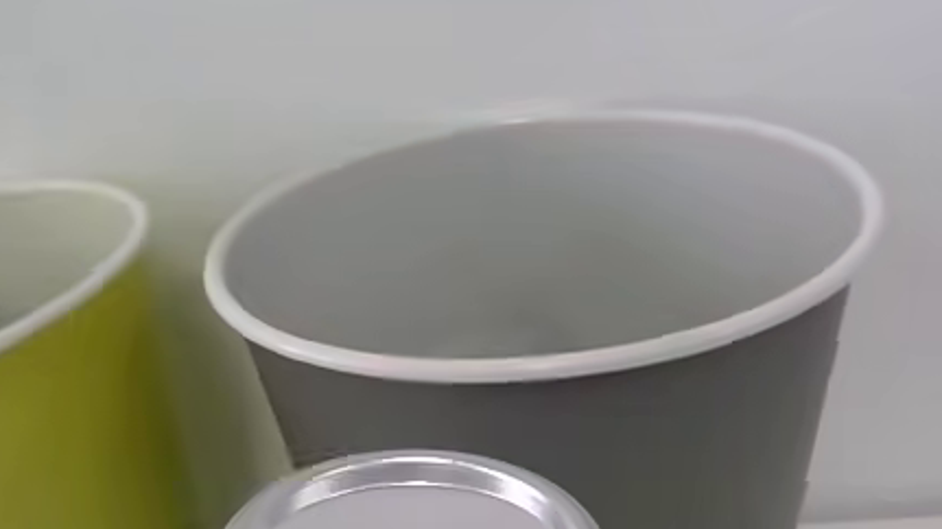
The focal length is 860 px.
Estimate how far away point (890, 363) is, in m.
0.410
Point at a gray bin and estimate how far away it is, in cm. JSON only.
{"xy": [604, 280], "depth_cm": 36.7}
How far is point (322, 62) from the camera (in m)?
0.346
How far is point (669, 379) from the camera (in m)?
0.195
